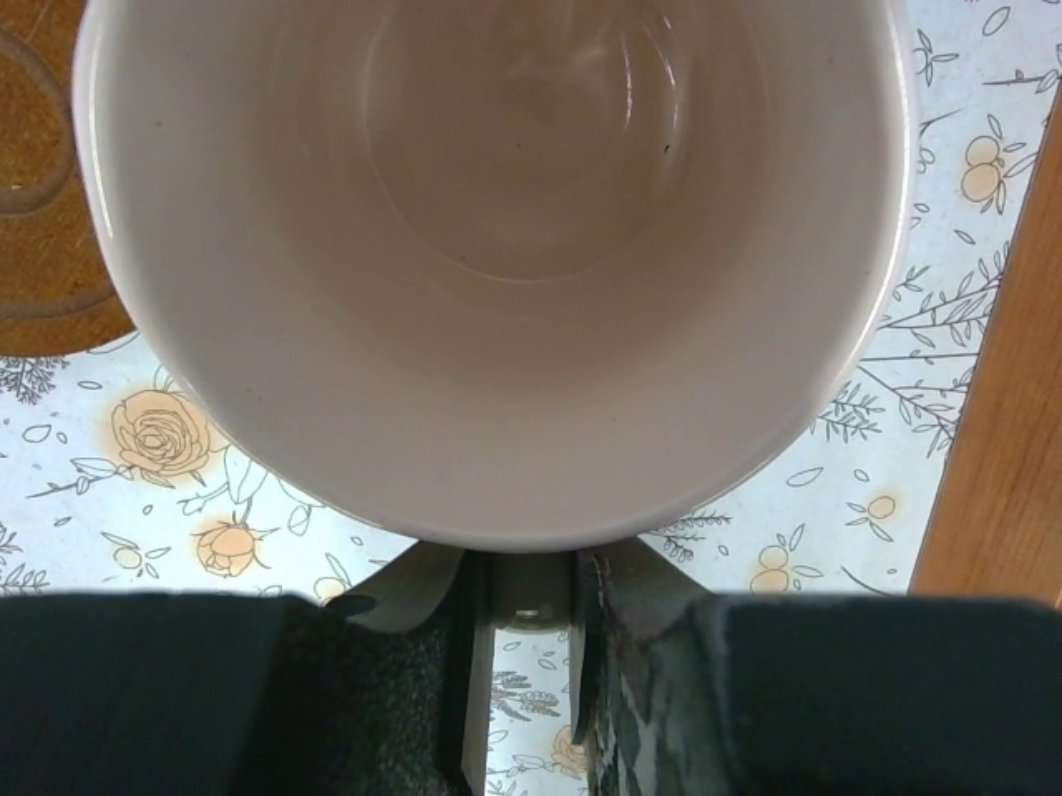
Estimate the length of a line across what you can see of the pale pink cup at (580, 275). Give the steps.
Physical span ≈ 9.1 cm
Opposite edges: (110, 275), (893, 275)
Span in pixels = 893 - 110 = 783 px
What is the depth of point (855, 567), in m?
0.211
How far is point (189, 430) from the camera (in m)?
0.180
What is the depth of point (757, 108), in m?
0.097
